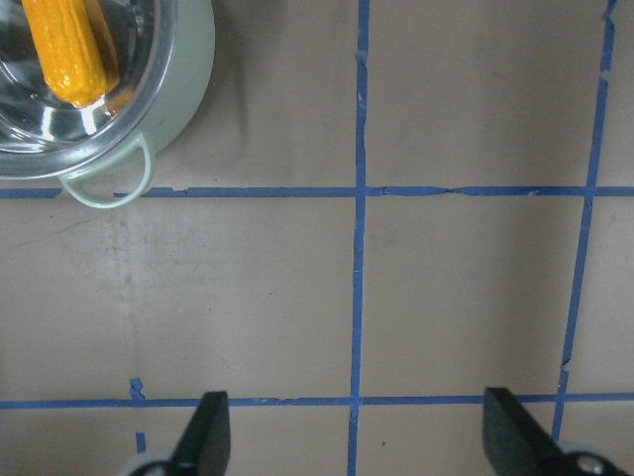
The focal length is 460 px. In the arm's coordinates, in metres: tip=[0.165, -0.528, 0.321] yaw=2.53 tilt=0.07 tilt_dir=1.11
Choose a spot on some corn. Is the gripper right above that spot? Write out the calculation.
Corn: at (69, 29)
Where the gripper would land: (328, 245)
Offset right in the picture ≈ -0.195 m
Offset up in the picture ≈ 0.188 m
Picture right, in the arm's axes = (cos(yaw), sin(yaw)) = (cos(2.53), sin(2.53)) = (-0.819, 0.574)
Picture up, in the arm's axes = (-sin(yaw), cos(yaw)) = (-0.574, -0.819)
Move = offset right · picture right + offset up · picture up = -0.195 · (-0.819, 0.574) + 0.188 · (-0.574, -0.819) = (0.052, -0.266) m
Goal = tip + move = (0.165, -0.528) + (0.052, -0.266) = (0.217, -0.794) m
Length of the move = √(0.052² + (-0.266)²) = 0.271 m
Lined up (within 0.02 m)? 0.271 ≥ 0.02, so no
